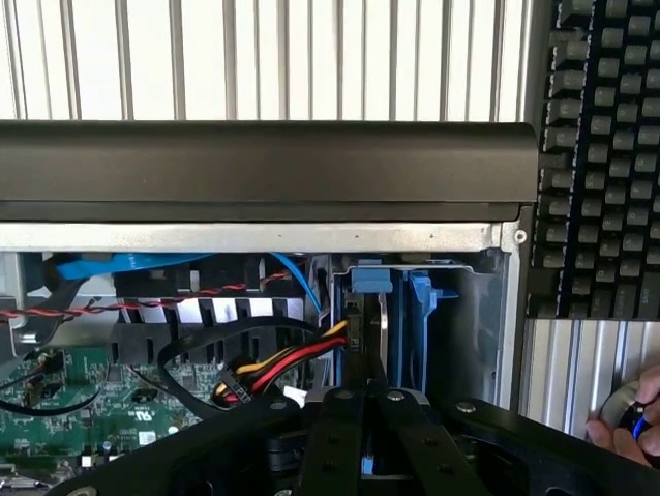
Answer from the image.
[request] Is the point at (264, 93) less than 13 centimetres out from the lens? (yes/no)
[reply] no
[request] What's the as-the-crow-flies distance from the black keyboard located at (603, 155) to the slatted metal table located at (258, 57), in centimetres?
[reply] Approximately 26.2 centimetres.
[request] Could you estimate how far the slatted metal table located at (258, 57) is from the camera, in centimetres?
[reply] About 31.0 centimetres from the camera.
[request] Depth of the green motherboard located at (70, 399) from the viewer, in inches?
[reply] Depth: 12.5 inches.
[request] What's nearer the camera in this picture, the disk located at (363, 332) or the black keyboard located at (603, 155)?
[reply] I'd say the disk.
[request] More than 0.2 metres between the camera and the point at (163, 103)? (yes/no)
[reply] yes
